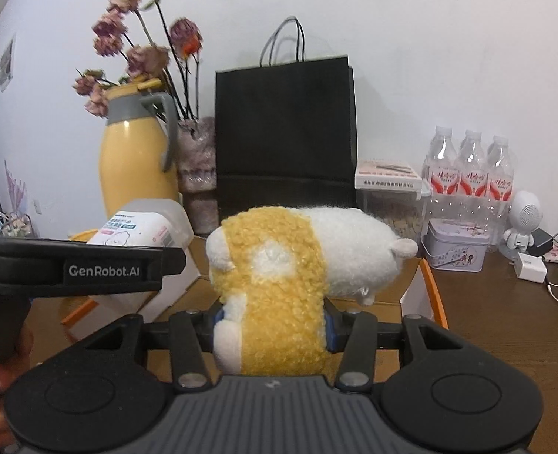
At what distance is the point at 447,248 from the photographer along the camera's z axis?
0.38 m

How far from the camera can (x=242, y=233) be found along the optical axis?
106 millimetres

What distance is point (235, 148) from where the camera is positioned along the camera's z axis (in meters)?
0.47

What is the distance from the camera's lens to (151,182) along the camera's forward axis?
1.310 feet

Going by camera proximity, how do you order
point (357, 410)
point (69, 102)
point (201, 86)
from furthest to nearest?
point (69, 102), point (201, 86), point (357, 410)

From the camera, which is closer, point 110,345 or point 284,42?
point 110,345

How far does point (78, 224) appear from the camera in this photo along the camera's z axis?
937 mm

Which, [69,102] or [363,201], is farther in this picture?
[69,102]

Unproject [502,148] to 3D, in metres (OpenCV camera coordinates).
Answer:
(0.419, -0.149, 0.375)

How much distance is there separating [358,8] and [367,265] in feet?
1.75

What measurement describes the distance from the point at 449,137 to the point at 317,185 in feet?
0.88

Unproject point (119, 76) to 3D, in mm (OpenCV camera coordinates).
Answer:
(-464, -445, 622)

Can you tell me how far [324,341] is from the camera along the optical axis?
9.1 centimetres

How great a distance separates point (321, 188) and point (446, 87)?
1.045 ft

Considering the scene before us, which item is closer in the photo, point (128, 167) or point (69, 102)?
point (128, 167)

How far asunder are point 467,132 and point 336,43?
0.977ft

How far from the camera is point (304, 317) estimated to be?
9.2cm

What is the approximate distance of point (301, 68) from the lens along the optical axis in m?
0.39

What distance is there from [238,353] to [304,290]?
33 millimetres

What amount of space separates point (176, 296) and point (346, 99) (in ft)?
1.23

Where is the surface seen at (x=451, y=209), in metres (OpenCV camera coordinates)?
(0.318, -0.033, 0.437)

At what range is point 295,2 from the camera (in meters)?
0.42

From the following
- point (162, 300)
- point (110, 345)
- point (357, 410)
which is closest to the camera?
point (357, 410)
